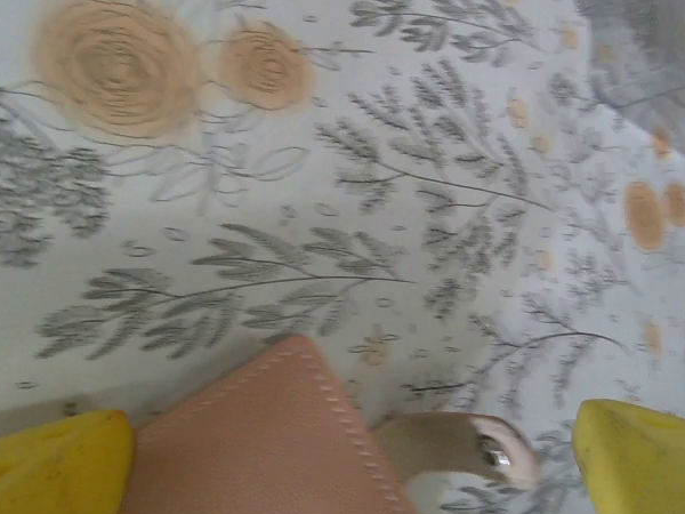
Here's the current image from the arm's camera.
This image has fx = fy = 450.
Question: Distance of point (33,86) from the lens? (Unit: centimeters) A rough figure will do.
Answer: It's roughly 11 cm from the lens.

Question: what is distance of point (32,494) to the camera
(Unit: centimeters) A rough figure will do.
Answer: 7 cm, roughly.

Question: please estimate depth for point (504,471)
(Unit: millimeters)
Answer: Roughly 96 mm from the viewpoint.

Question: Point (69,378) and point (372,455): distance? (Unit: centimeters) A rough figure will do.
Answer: It's about 8 cm.

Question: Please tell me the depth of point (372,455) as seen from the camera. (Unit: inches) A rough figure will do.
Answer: Around 5 in.

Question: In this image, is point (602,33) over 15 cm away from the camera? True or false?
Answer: True

